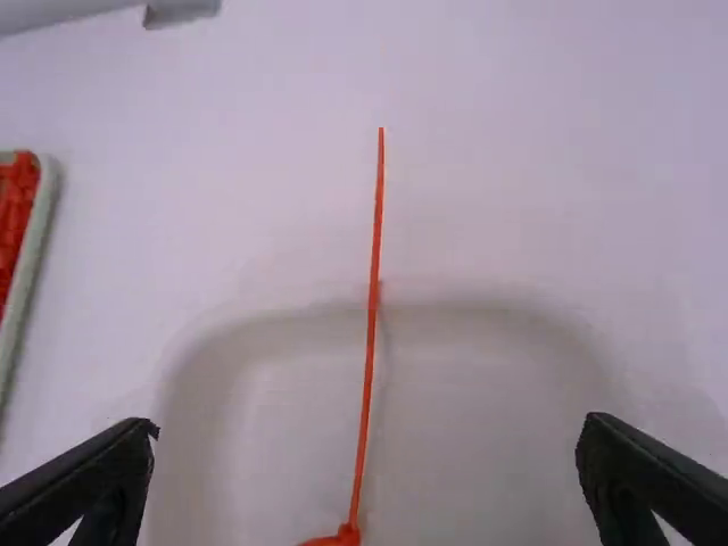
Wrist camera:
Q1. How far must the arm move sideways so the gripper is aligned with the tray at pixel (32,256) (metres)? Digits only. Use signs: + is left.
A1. 0.207

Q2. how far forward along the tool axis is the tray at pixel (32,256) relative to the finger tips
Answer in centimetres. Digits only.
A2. 18.0

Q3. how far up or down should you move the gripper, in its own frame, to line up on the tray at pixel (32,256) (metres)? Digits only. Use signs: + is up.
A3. -0.034

